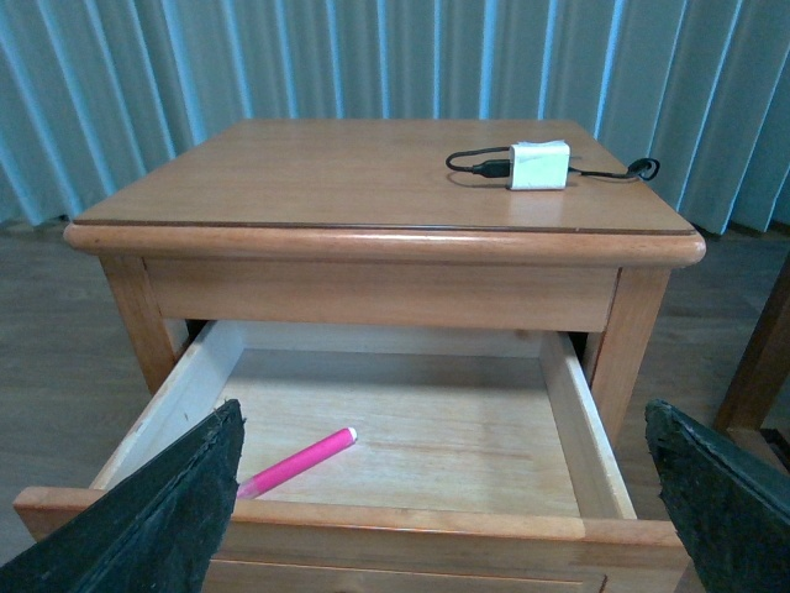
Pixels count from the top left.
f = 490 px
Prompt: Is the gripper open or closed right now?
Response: The gripper is open.

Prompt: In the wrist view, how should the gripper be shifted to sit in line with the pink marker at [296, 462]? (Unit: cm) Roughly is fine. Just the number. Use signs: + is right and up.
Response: (-9, -25)

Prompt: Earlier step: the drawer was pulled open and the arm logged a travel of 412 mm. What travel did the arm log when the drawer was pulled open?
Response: The arm logged a travel of 412 mm.

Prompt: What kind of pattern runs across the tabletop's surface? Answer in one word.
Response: Woodgrain

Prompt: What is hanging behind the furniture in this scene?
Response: Pale blue curtains

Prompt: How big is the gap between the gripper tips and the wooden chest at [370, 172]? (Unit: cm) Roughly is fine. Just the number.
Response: 40

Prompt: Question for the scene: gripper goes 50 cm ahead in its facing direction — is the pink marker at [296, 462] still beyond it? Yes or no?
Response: No.

